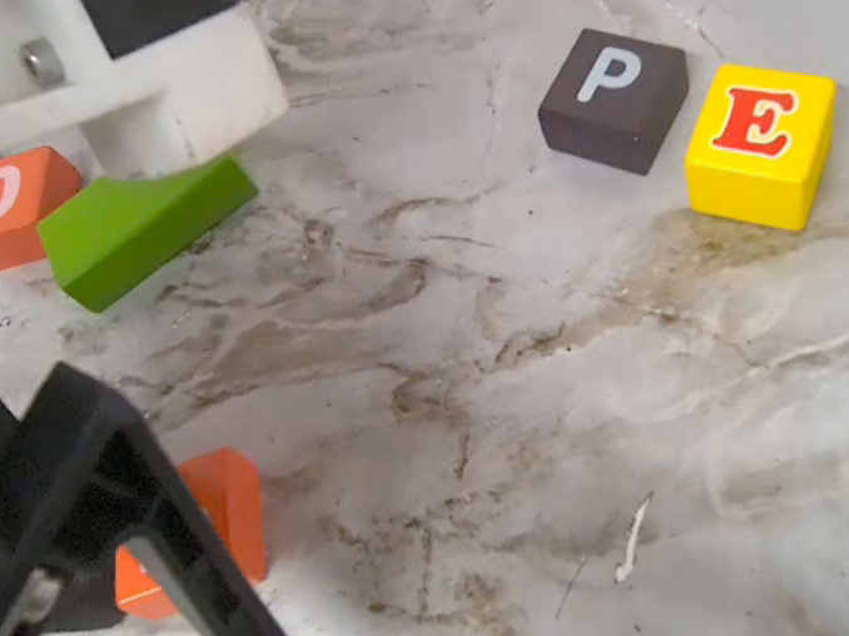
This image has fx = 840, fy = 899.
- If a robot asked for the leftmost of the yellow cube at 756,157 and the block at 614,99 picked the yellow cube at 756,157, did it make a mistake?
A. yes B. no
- A. yes
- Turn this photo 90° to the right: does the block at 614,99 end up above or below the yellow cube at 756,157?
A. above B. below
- A. above
